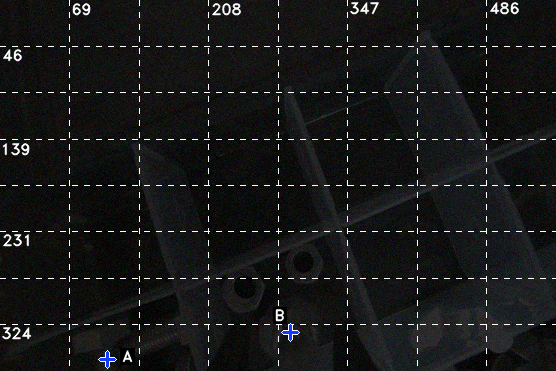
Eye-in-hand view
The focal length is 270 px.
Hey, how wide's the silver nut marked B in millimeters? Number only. 35
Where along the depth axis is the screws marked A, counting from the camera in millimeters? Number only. 137
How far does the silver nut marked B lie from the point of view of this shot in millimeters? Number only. 145
